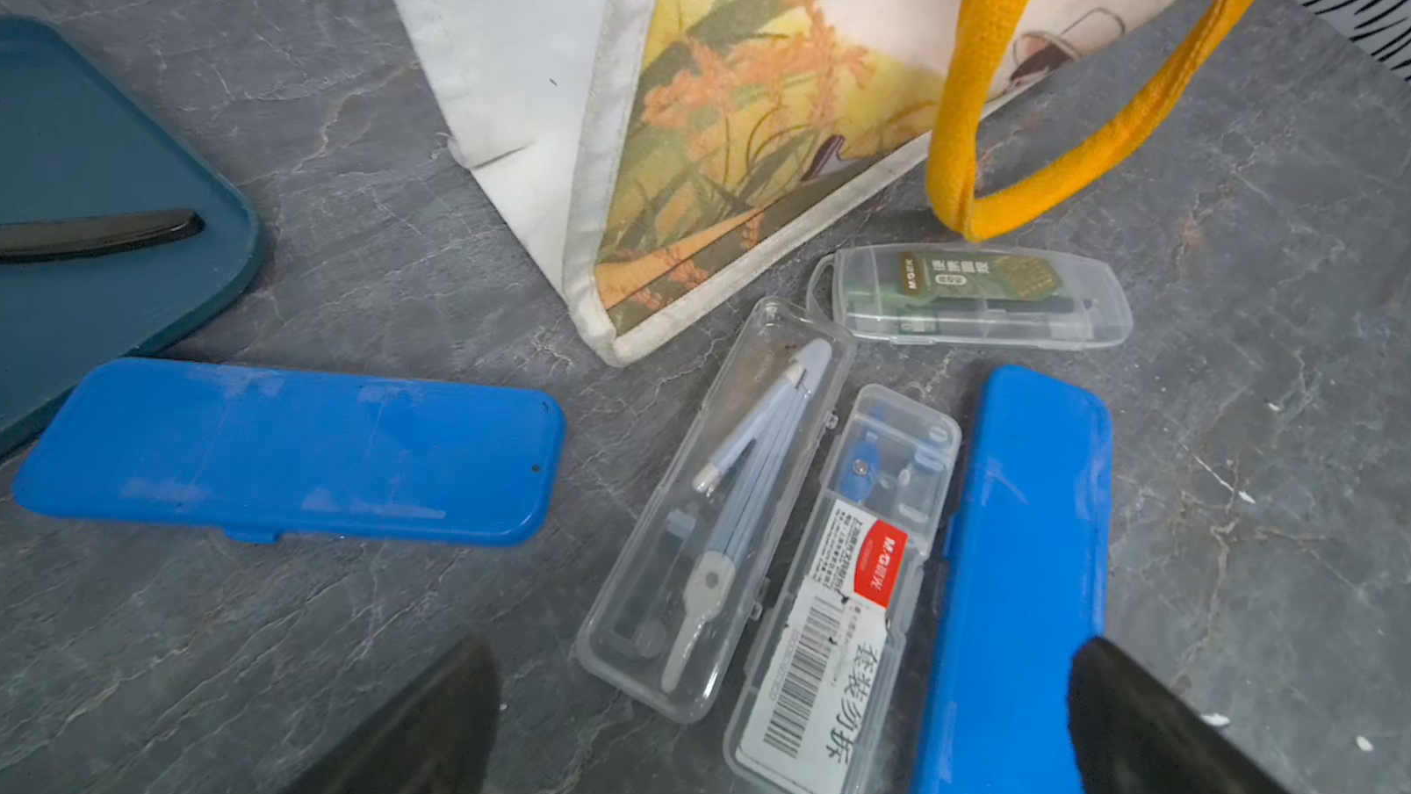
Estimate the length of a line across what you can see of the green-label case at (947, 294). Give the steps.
True size ~ 14.2 cm
Edges: (806, 290), (1127, 301)
Size in pixels = sqrt((1127 - 806)**2 + (301 - 290)**2) = 321 px
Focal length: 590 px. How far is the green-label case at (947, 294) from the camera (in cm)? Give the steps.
Depth = focal length * true size / size in pixels = 590 * 14.2 / 321 = 26.1 cm
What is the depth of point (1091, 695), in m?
0.087
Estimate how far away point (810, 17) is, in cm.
16.6
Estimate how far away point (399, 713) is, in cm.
7.4
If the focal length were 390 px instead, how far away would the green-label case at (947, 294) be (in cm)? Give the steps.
Depth = focal length * true size / size in pixels = 390 * 14.2 / 321 = 17.3 cm
